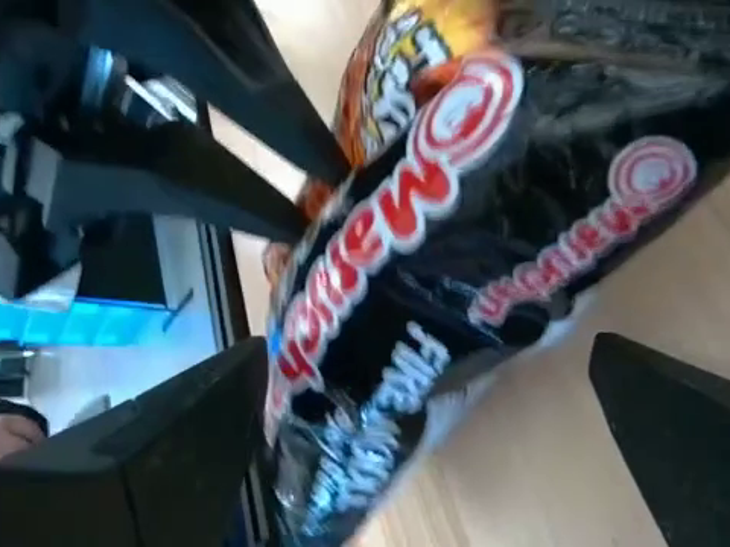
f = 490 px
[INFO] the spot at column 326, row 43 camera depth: 0.21 m.
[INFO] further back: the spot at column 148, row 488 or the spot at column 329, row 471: The spot at column 329, row 471.
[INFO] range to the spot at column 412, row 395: 0.12 m.
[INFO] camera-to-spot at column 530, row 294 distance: 0.10 m.
